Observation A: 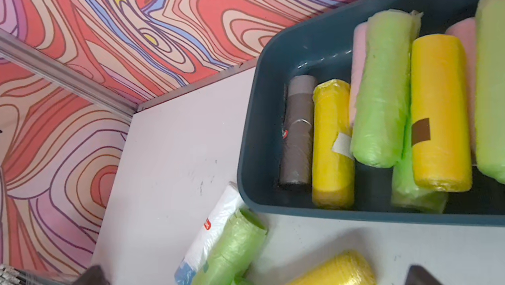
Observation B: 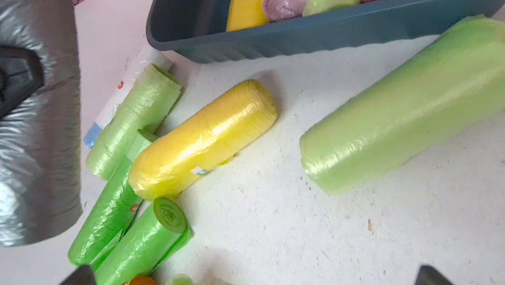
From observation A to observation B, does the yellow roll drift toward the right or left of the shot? left
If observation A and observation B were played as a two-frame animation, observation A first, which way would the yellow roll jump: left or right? left
